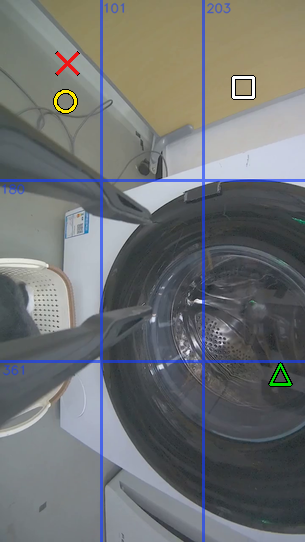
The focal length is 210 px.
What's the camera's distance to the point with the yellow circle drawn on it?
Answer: I'd estimate 67.9 centimetres.
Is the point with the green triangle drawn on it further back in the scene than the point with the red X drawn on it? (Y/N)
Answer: N
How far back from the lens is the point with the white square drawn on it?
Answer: Approximately 74.6 centimetres.
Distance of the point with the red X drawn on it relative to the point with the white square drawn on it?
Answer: Roughly 64.4 centimetres in a straight line.
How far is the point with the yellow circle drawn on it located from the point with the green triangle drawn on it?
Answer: Best guess: 96.2 centimetres.
